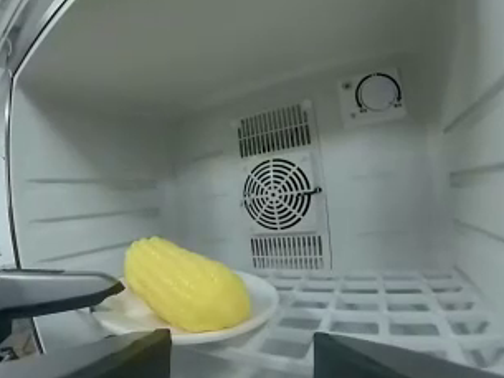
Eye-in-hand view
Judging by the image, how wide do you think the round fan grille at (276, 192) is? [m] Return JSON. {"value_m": 0.082}
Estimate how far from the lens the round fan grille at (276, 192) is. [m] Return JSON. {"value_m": 0.284}
